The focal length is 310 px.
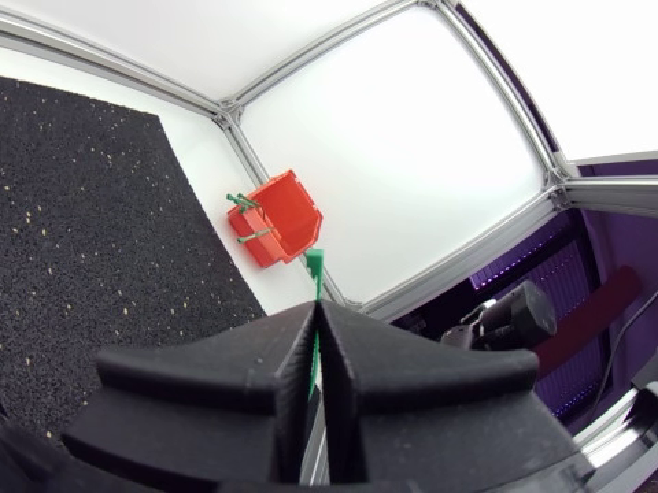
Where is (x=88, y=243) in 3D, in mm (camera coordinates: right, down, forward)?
(-235, 1, 239)

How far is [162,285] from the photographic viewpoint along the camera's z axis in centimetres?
31.7

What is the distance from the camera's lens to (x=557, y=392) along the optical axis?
2.25 metres

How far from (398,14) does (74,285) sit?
98.8 centimetres

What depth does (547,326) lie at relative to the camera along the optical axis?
20.5 cm

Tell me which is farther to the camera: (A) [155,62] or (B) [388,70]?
(B) [388,70]

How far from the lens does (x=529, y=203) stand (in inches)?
29.28

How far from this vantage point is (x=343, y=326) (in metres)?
0.07

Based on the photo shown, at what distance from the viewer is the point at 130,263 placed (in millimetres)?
285

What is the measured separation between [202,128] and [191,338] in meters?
0.57

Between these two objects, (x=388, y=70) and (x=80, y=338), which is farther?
(x=388, y=70)

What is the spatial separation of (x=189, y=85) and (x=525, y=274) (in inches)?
108.24

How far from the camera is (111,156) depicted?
31.9 centimetres

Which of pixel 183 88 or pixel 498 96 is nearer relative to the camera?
pixel 183 88

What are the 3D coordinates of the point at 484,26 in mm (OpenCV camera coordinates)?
(438, -589, 614)

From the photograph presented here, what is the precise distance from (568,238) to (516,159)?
216.2 centimetres

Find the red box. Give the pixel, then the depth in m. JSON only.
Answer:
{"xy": [281, 218], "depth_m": 0.757}

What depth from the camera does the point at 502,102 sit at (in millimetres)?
730
